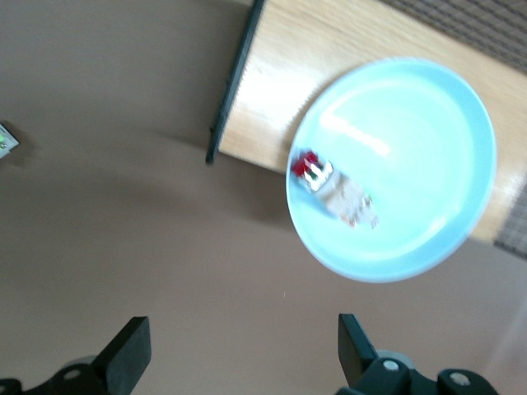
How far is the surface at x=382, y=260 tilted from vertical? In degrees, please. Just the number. 55
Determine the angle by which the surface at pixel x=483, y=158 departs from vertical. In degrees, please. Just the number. 37
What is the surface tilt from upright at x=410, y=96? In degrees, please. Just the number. 80
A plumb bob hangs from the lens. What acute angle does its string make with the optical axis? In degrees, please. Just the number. 17
